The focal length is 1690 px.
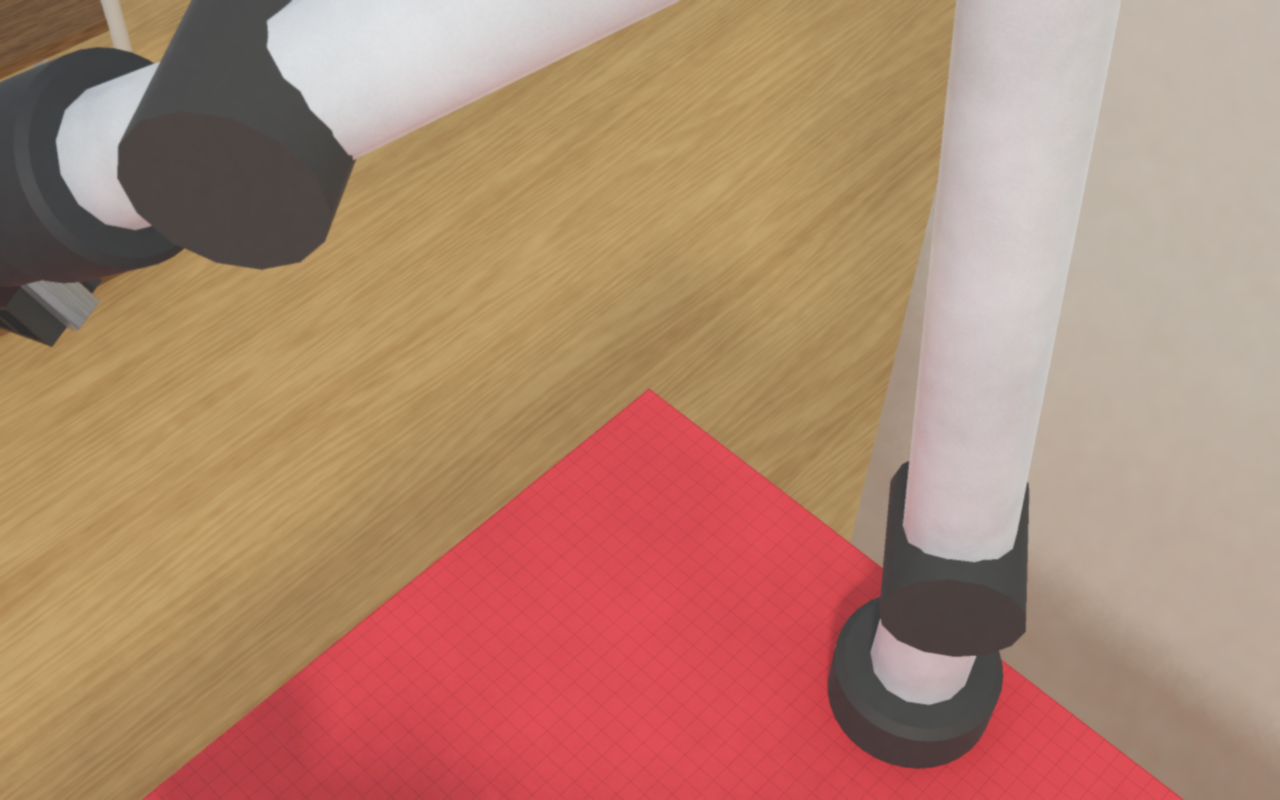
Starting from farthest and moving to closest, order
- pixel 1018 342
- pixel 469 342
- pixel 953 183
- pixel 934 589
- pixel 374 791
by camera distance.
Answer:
1. pixel 469 342
2. pixel 374 791
3. pixel 934 589
4. pixel 1018 342
5. pixel 953 183

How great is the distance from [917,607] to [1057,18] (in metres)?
0.281

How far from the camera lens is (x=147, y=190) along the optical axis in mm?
443

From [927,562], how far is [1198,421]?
429mm

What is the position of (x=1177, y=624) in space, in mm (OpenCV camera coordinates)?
(361, 151, 1135)

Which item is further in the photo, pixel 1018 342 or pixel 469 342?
pixel 469 342

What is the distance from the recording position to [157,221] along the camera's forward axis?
45.2 centimetres

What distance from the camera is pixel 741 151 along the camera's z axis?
2045 mm

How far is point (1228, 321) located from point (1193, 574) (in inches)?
8.57

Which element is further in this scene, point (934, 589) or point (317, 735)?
point (317, 735)

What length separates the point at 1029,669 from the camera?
129.7cm

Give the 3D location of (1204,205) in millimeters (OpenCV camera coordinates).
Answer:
(304, -105, 910)

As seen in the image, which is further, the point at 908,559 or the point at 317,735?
the point at 317,735

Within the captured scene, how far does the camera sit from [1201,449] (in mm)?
1021

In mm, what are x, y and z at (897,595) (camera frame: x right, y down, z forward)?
(99, 75, 652)

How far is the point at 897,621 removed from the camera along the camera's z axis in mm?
666

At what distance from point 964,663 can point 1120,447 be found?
406mm

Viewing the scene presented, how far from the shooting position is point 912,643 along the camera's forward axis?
678 millimetres

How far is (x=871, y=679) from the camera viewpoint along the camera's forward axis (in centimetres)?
74.0

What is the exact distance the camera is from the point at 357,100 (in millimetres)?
432

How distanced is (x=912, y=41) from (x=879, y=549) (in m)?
1.025

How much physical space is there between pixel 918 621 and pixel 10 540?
49.25 inches

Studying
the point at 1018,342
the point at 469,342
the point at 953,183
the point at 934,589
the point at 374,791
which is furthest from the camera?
the point at 469,342
